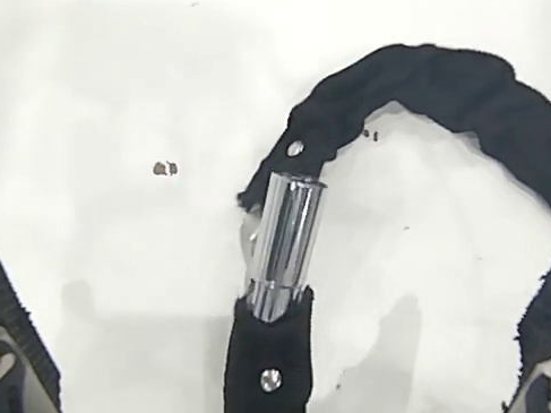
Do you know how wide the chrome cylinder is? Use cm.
1.8
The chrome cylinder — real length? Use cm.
4.6
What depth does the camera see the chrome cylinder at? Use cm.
16.7
